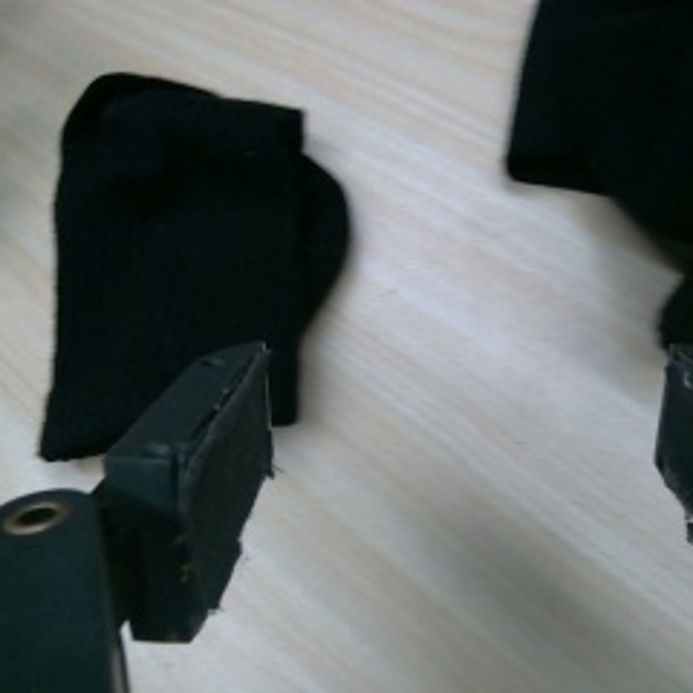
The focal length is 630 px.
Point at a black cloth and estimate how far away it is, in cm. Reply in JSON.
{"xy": [203, 223], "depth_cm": 17.8}
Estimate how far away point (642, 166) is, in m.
0.145
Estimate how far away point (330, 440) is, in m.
0.159
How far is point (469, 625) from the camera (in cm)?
13.6
